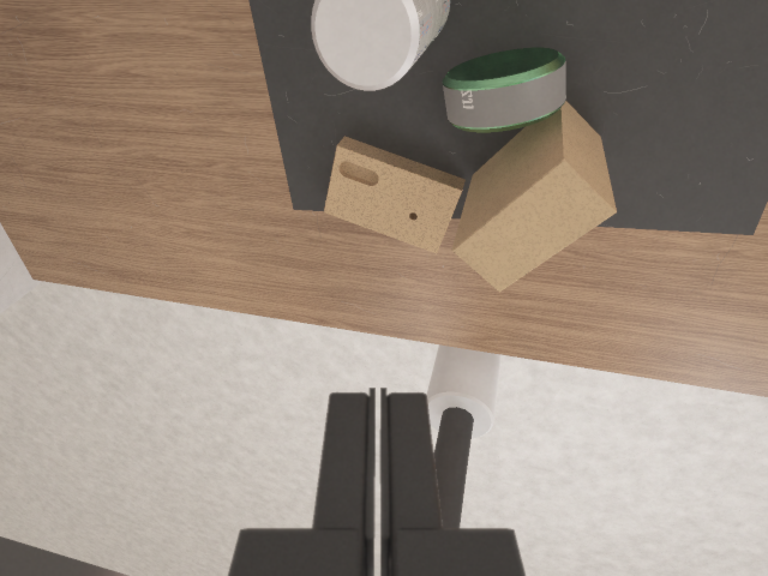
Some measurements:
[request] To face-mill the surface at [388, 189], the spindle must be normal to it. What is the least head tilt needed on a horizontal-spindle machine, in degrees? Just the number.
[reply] 90
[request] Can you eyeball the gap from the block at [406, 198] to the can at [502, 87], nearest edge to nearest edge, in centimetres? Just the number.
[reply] 7
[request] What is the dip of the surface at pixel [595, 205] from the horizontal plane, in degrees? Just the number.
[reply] 0
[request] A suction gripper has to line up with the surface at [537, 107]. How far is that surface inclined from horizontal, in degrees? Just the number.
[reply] 34
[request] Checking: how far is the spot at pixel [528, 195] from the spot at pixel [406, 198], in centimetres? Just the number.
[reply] 16
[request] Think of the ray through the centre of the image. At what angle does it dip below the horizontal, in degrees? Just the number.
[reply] 50
